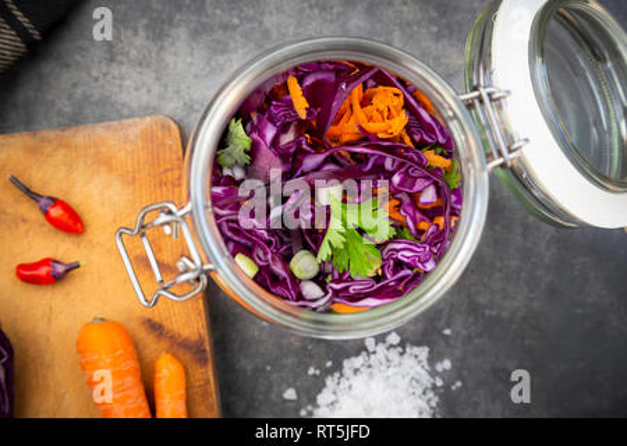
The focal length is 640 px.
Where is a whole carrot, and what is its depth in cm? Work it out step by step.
Position in the image: (112, 370)
Endpoints: (94, 319), (130, 417)
Apparent size = sqrt((130 - 94)^2 + (417 - 319)^2) = 104 px
True size: about 4.7 cm
Depth = focal length * true size / apparent size = 640 * 4.7 / 104 = 28.9 cm
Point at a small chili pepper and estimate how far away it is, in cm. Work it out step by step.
Position in the image: (53, 209)
Endpoints: (9, 177), (82, 230)
Apparent size = sqrt((82 - 9)^2 + (230 - 177)^2) = 90 px
True size: about 4.2 cm
Depth = focal length * true size / apparent size = 640 * 4.2 / 90 = 29.9 cm
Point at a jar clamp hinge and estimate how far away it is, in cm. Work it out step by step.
Position in the image: (184, 264)
Endpoints: (149, 205), (180, 300)
Apparent size = sqrt((180 - 149)^2 + (300 - 205)^2) = 100 px
True size: about 3.6 cm
Depth = focal length * true size / apparent size = 640 * 3.6 / 100 = 23.0 cm
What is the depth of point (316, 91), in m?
0.24
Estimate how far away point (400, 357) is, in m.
0.34
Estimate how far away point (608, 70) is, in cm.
25.9
